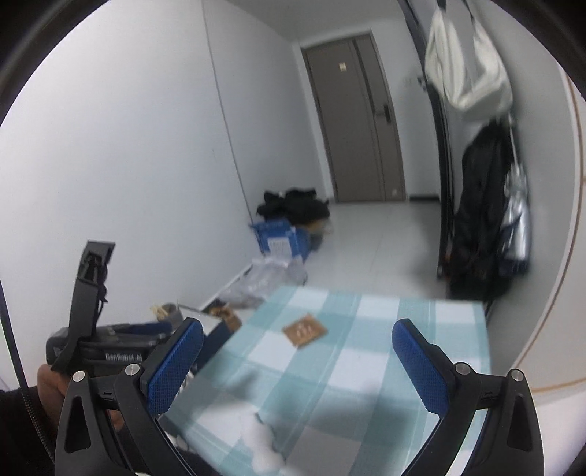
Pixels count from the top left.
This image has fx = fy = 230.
Tell me how far into the scene the surface at (441, 200) sits, measured from the camera.
1) 84.0 cm
2) 140.4 cm
1
What depth would a depth sensor at the camera report for the door near (359, 121)?
1) 210.7 cm
2) 53.9 cm
3) 416.7 cm
4) 106.5 cm
1
How far does the checked tablecloth near (366, 366) lie from the point of view of this shot?
1) 54.3 cm
2) 29.3 cm
2
Please report the distance between the lens and the brown packet near (305, 330).
1) 84.3 cm
2) 57.1 cm
3) 26.2 cm
4) 38.6 cm
4
At what distance from the camera does the surface at (329, 175) appear?
1) 256.0 cm
2) 1019.6 cm
3) 510.9 cm
4) 128.3 cm
1
Say the depth of the surface at (145, 119).
1) 148.9 cm
2) 74.2 cm
2
